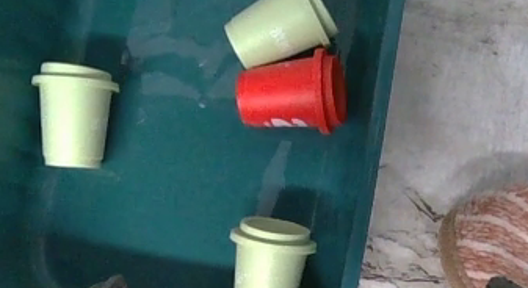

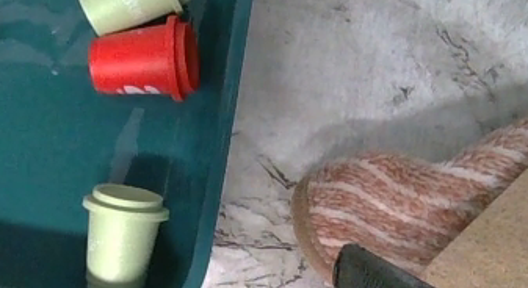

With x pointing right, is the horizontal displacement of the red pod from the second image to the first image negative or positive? Positive
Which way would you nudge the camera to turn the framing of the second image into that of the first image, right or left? Left
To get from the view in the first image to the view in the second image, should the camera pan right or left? Right
